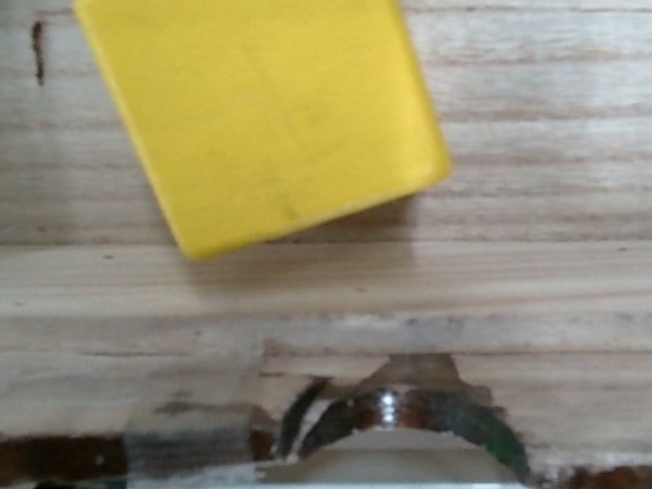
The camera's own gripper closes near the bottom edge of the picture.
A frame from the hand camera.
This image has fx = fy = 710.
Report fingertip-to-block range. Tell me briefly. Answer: Around 9.6 cm, I'd say.
